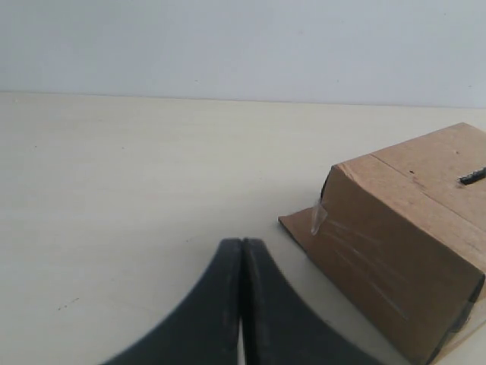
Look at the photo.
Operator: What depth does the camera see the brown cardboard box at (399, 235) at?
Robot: About 10.5 in.
